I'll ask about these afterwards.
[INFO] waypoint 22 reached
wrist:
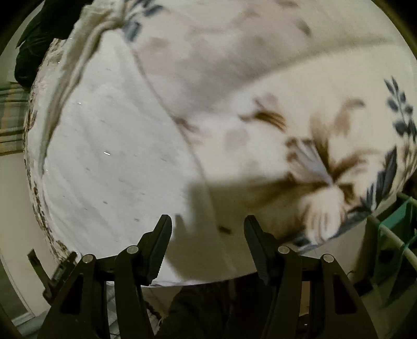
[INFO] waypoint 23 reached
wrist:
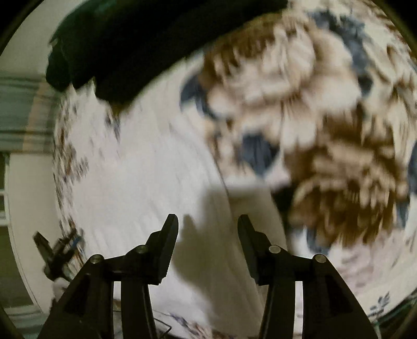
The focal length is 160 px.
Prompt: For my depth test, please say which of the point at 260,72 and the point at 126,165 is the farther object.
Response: the point at 126,165

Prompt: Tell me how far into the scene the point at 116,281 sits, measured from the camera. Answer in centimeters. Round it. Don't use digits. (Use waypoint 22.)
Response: five centimetres

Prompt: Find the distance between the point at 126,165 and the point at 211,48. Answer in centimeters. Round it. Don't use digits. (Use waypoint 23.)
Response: twenty-six centimetres

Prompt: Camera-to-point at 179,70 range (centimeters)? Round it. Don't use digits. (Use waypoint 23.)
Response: twenty-three centimetres

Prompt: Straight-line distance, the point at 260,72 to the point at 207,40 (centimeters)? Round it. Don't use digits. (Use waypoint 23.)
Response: eleven centimetres

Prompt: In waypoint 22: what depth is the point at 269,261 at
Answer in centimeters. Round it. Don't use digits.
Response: seven centimetres

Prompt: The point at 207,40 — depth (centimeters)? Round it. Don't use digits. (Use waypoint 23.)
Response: eighteen centimetres

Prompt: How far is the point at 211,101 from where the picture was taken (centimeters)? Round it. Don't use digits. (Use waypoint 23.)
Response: twenty centimetres

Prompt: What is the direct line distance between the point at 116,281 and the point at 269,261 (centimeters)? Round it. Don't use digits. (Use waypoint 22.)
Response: seven centimetres

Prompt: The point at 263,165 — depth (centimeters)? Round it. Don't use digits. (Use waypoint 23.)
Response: eighteen centimetres

